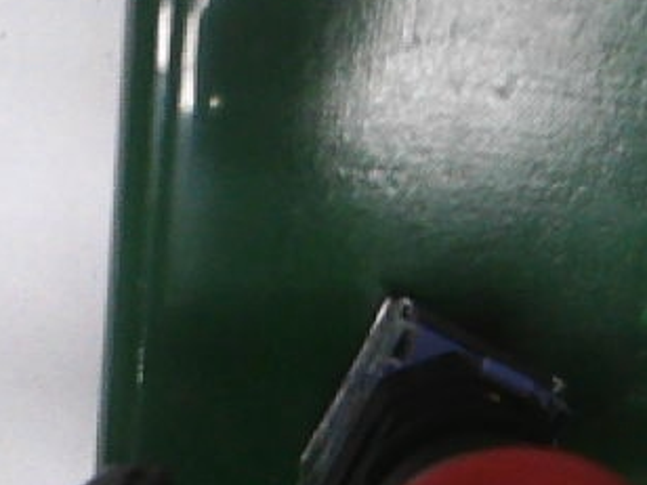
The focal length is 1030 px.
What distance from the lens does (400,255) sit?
0.562 feet

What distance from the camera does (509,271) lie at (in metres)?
0.172

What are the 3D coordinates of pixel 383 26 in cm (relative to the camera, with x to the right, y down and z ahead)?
(1.0, -3.4, 16.5)

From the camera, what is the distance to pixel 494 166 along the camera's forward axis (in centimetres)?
16.9

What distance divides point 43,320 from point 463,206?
0.381 ft

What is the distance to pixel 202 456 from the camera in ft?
0.580

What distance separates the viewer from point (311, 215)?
170 mm

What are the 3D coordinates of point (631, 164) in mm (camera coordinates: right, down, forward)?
(51, -13, 169)

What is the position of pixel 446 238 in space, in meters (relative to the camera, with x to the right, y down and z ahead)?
(0.021, -0.001, 0.171)

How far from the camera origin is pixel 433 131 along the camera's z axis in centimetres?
16.8

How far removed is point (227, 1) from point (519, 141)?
0.051 meters

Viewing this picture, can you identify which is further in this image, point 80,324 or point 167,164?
point 80,324

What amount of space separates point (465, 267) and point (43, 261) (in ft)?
0.365

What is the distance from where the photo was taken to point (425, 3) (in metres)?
0.164

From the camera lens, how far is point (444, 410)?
15.2 cm

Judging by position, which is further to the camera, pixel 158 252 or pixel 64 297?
pixel 64 297

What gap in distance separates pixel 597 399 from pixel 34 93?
13.9cm

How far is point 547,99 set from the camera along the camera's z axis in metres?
0.167

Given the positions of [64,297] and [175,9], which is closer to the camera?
[175,9]

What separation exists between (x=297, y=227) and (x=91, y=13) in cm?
9.0

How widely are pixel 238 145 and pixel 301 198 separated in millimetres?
13
